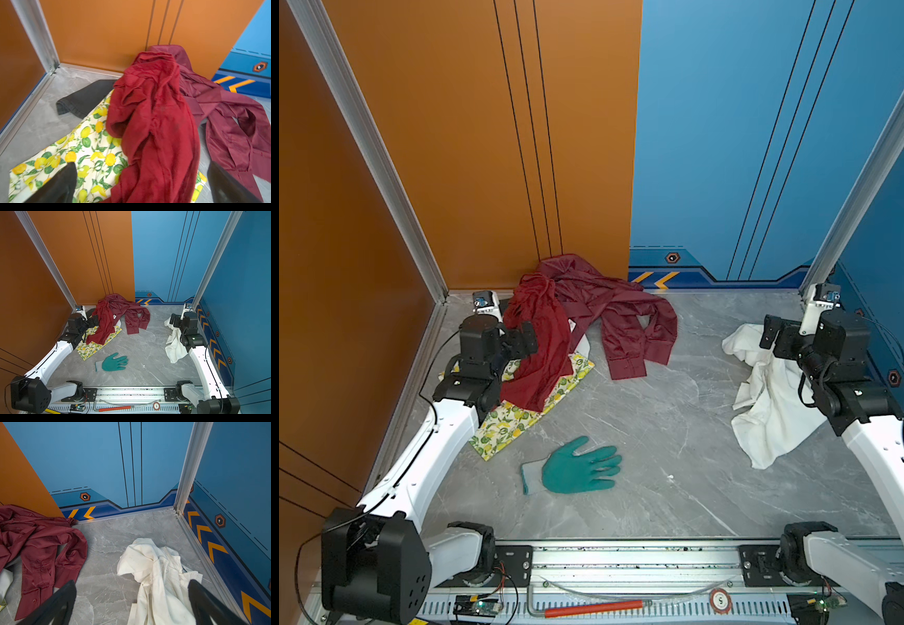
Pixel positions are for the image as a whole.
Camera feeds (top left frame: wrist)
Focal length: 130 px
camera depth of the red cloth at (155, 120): 25 centimeters
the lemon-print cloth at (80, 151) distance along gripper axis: 14 centimeters
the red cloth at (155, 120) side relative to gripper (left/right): Right
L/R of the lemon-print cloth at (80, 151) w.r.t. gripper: Left
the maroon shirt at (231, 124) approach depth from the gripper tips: 25 centimeters
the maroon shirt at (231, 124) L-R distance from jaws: Right by 26 centimeters
